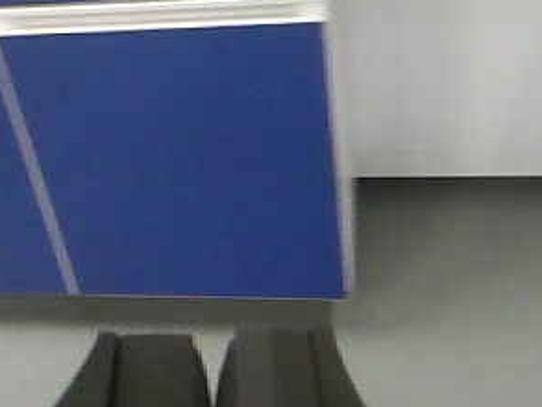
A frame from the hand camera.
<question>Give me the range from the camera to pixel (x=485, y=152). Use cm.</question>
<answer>149.0 cm</answer>
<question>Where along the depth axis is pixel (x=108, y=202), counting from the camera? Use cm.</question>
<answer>117.8 cm</answer>
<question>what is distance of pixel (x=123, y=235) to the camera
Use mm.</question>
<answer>1212 mm</answer>
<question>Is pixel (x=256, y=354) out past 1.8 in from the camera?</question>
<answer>yes</answer>
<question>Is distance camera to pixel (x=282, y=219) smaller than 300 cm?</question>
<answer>yes</answer>
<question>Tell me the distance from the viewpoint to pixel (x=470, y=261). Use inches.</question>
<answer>54.9 in</answer>
